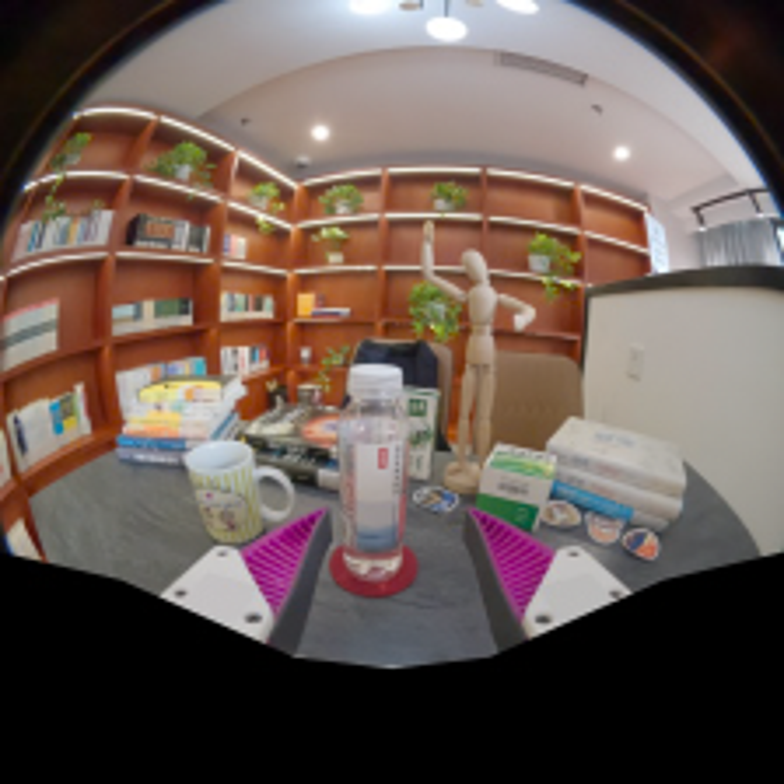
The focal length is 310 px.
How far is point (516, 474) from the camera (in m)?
0.313
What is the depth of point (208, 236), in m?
1.492
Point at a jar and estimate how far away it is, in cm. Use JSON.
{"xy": [372, 428], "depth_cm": 21.3}
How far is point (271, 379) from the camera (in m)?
2.623
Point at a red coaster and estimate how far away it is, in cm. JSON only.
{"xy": [407, 572], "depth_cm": 25.5}
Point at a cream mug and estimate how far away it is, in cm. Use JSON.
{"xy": [225, 474], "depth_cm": 25.1}
